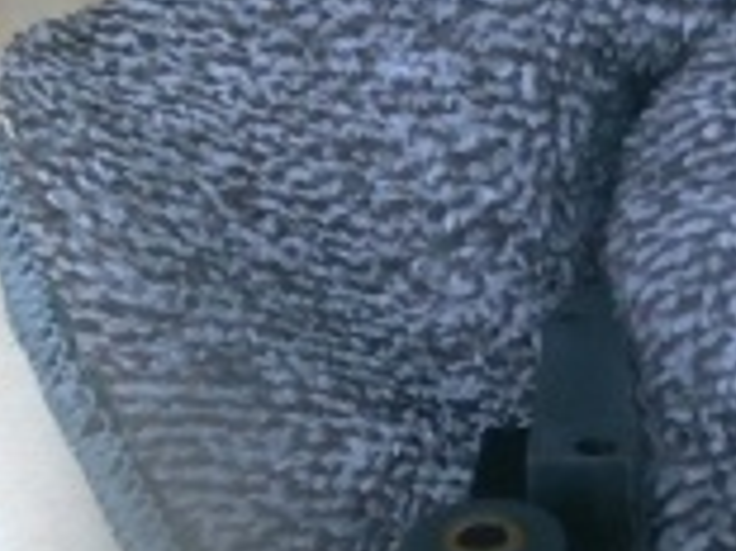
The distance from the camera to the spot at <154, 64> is 0.105 m.
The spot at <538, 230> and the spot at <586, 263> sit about 0.005 m from each other.
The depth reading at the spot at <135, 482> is 0.097 m.
